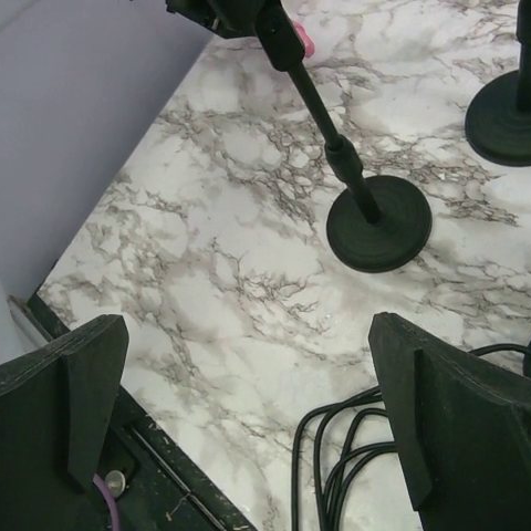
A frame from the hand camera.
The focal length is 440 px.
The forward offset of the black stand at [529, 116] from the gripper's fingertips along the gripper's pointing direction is 11.8 inches.
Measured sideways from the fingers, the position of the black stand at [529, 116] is 10.5 inches to the right.
